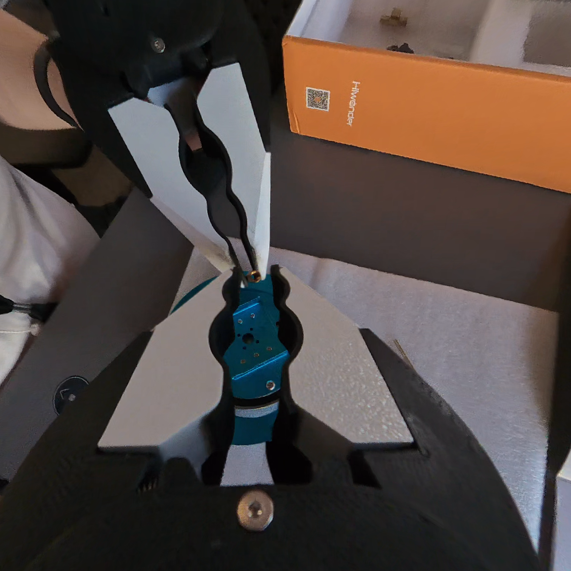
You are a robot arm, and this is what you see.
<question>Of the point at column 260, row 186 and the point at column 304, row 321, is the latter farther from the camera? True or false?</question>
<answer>false</answer>
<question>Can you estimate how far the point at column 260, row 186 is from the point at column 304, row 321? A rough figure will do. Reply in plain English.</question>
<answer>Straight-line distance, the point at column 304, row 321 to the point at column 260, row 186: 8 cm.</answer>
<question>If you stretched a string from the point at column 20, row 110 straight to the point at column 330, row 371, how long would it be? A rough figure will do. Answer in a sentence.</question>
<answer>The straight-line distance between the point at column 20, row 110 and the point at column 330, row 371 is 39 cm.</answer>
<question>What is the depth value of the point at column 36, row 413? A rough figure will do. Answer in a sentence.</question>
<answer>Relative to the camera, the point at column 36, row 413 sits at a depth of 23 cm.</answer>
